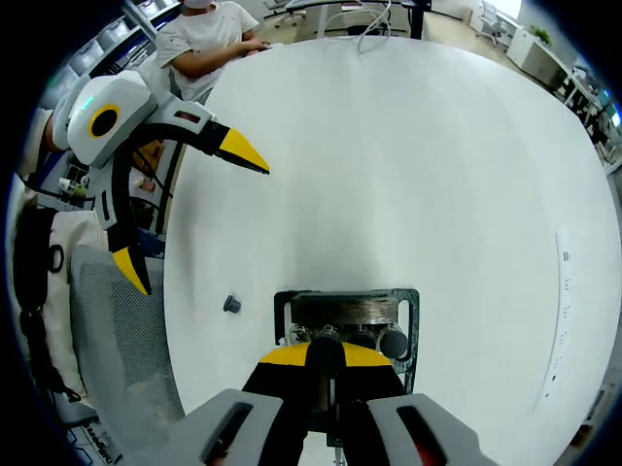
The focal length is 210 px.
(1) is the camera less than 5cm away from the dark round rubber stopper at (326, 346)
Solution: nope
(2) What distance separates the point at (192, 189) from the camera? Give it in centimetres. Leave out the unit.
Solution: 24.6
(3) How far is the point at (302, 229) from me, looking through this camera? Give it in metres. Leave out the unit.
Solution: 0.209
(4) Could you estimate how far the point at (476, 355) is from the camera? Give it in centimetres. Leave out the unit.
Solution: 15.4
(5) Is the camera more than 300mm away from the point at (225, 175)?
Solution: nope
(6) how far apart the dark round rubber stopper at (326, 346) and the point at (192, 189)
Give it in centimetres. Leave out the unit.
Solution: 27.0
